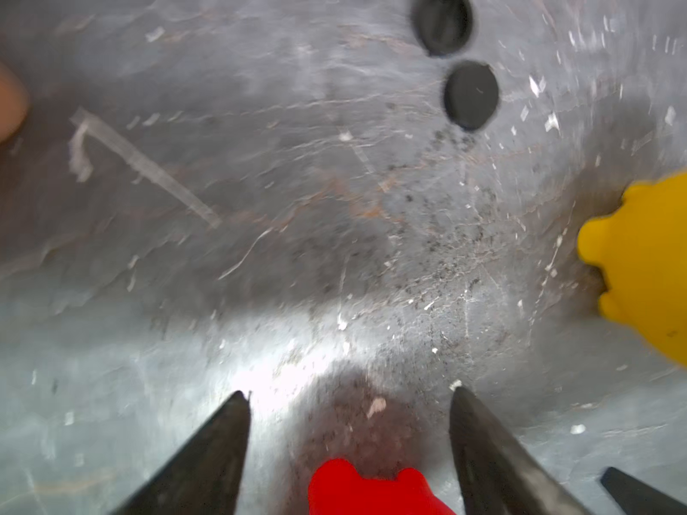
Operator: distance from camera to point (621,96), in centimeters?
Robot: 19.2cm
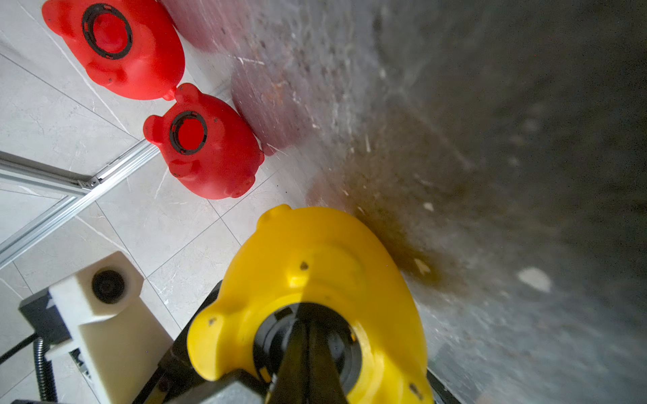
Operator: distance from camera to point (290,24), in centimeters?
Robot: 6.7cm
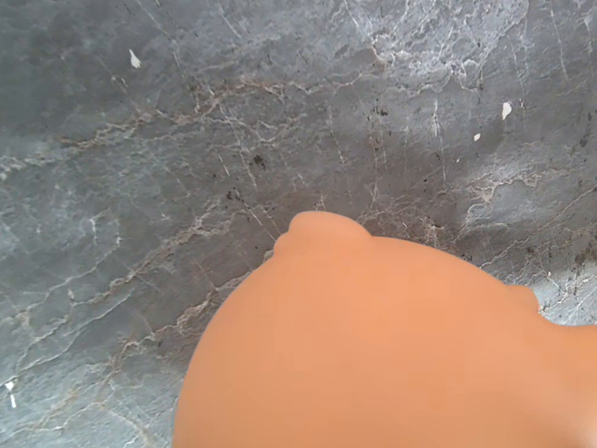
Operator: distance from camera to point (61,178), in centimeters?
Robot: 13.3cm
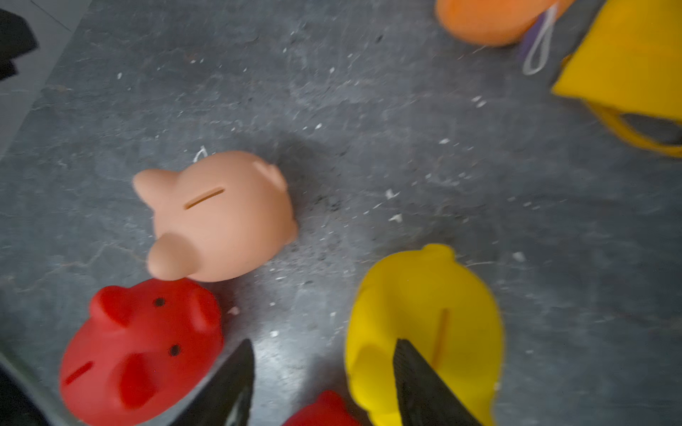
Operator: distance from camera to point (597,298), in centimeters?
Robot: 20.8cm
